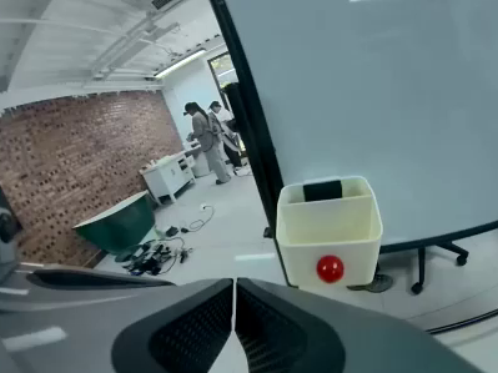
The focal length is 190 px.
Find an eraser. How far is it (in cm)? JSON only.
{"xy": [321, 190], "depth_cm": 24.6}
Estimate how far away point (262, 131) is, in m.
0.253
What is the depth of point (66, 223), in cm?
181.9
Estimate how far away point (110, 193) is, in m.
2.442
